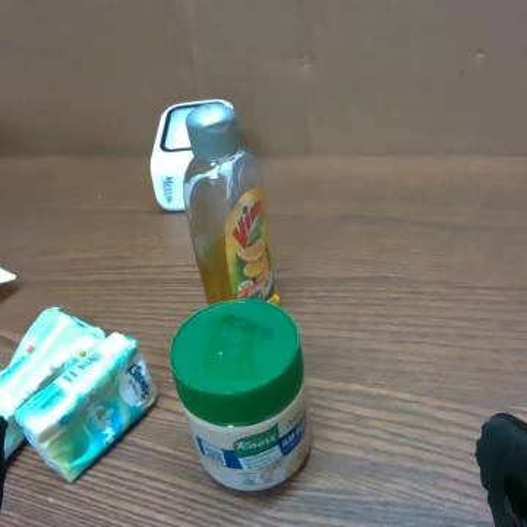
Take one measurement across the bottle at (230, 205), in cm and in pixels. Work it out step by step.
Physical span ≈ 5.0 cm
Edges: (188, 212), (264, 201)
Apparent span = sqrt((264 - 188)^2 + (212 - 201)^2) = 77 px
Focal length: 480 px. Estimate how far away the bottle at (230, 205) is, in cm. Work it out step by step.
Depth = focal length * physical span / apparent span = 480 * 5.0 / 77 = 31.2 cm
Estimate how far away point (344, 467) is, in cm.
25.9
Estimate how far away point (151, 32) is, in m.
0.618
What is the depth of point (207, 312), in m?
0.256
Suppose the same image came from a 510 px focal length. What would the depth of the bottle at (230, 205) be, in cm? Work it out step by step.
Depth = focal length * physical span / apparent span = 510 * 5.0 / 77 = 33.1 cm
